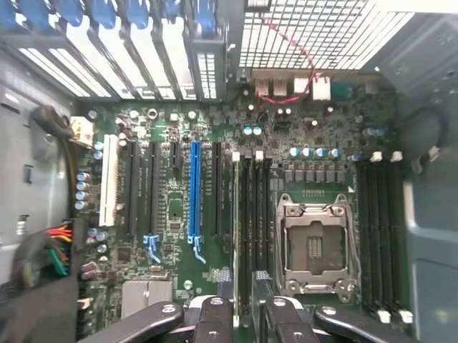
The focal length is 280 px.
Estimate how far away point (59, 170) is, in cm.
25.9
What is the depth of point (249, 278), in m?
0.265
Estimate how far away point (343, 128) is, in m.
0.290
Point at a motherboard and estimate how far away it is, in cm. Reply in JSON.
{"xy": [199, 196], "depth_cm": 26.9}
